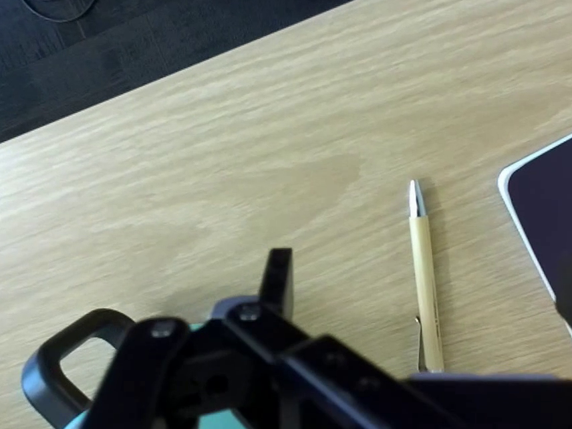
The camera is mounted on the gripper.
I want to know how far the desk near (176,198) is from the camera. Measure in centimeters.
30.7
Which is the more distant of the surface at (164,34) and the surface at (558,415)?
surface at (164,34)
Depth estimate for the pencil near (424,278), please. Measure in centimeters.
28.5
Quick check: how far is the surface at (558,415) from the desk near (176,198)? Measure in centimeters.
25.6
The surface at (1,315) nearer to the lens than the surface at (431,26)? (Y/N)
N.
Can you tell how far the surface at (53,69) is from the camera? Measure in centimeters.
121.1
does the surface at (388,357) exceed 45 centimeters in distance from the camera
(Y/N)
N.
